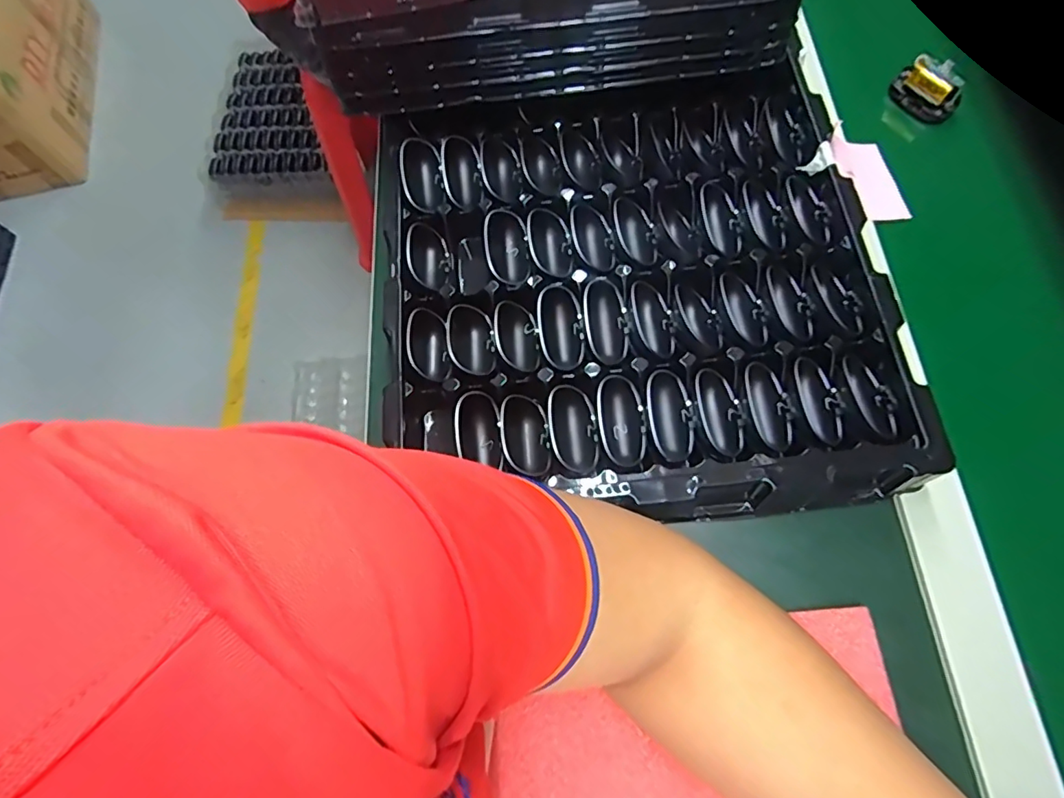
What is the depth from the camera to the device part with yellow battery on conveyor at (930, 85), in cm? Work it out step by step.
Edge pixels: (952, 62), (907, 115)
Physical size across the line of sight ≈ 5.7 cm
Apparent size = √((952 − 907)² + (115 − 62)²) = 70 px
Focal length ≈ 540 px
Distance from the camera = focal length × physical size / apparent size = 540 × 5.7 / 70 = 44.0 cm
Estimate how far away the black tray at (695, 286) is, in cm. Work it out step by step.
Edge pixels: (369, 432), (945, 432)
Physical size across the line of sight ≈ 40.8 cm
Apparent size = 945 − 369 = 576 px
Distance from the camera = focal length × physical size / apparent size = 540 × 40.8 / 576 = 38.2 cm
